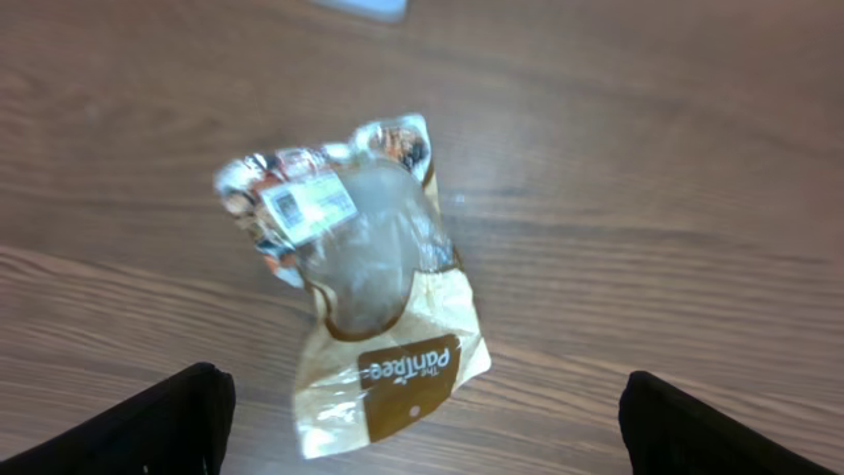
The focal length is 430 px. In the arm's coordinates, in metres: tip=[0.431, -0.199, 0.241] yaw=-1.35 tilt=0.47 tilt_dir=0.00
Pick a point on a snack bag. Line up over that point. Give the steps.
Snack bag: pixel (356, 285)
Where the gripper would land: (390, 287)
Gap right in the picture ~ -0.022 m
Gap up in the picture ~ 0.001 m
Picture right, in the arm's axes = (cos(yaw), sin(yaw)) = (cos(-1.35), sin(-1.35)) = (0.219, -0.976)
Picture up, in the arm's axes = (-sin(yaw), cos(yaw)) = (0.976, 0.219)
Move = gap right * picture right + gap up * picture up = -0.022 * (0.219, -0.976) + 0.001 * (0.976, 0.219) = (-0.004, 0.022) m
Goal = tip + move = (0.431, -0.199) + (-0.004, 0.022) = (0.427, -0.177) m
Length of the move = sqrt((-0.004)**2 + 0.022**2) = 0.022 m
Lined up before the move (within 0.02 m)? 0.022 >= 0.02, so no
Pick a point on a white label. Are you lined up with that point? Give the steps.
White label: pixel (306, 199)
Where the gripper would land: (390, 287)
Gap right in the picture ~ -0.055 m
Gap up in the picture ~ 0.057 m
Picture right, in the arm's axes = (cos(yaw), sin(yaw)) = (cos(-1.35), sin(-1.35)) = (0.219, -0.976)
Picture up, in the arm's axes = (-sin(yaw), cos(yaw)) = (0.976, 0.219)
Move = gap right * picture right + gap up * picture up = -0.055 * (0.219, -0.976) + 0.057 * (0.976, 0.219) = (0.044, 0.066) m
Goal = tip + move = (0.431, -0.199) + (0.044, 0.066) = (0.475, -0.133) m
Length of the move = sqrt(0.044**2 + 0.066**2) = 0.079 m
Lined up (within 0.02 m)? 0.079 >= 0.02, so no
